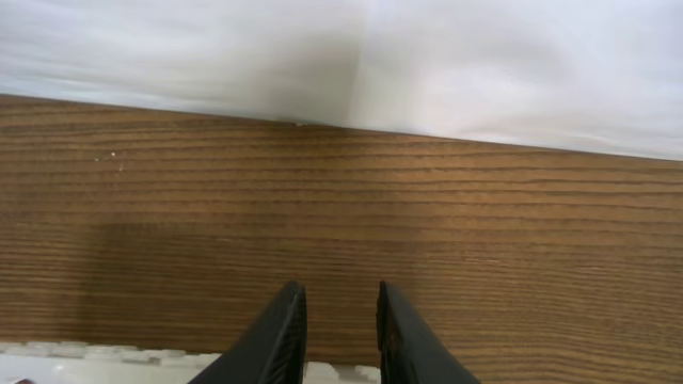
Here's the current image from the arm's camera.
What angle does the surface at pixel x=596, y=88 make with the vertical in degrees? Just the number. 4
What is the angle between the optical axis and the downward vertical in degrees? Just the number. 25
